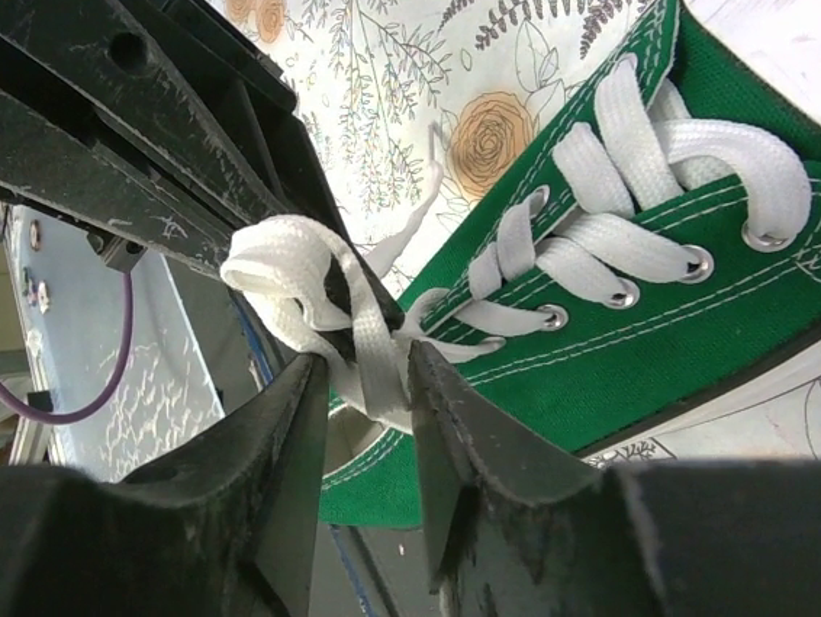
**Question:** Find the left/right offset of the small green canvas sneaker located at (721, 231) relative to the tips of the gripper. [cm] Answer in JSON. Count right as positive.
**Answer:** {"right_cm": 7}

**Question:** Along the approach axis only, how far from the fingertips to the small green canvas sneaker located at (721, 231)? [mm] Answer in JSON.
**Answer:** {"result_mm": 10}

